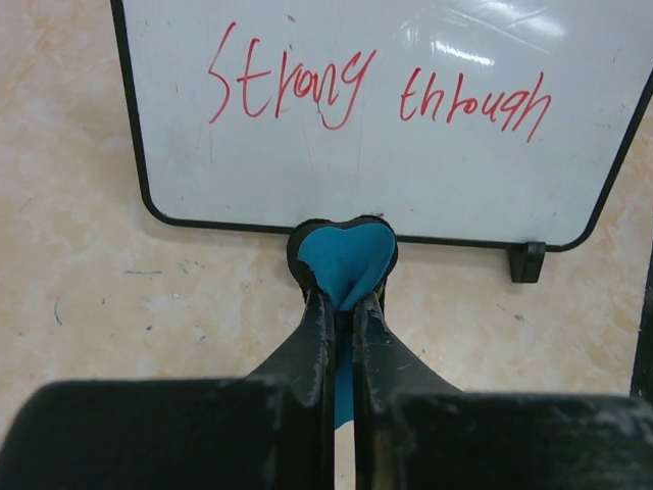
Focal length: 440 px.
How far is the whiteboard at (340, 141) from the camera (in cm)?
26.5
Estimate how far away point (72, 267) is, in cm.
28.9
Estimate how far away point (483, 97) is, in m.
0.251
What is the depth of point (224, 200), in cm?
28.1
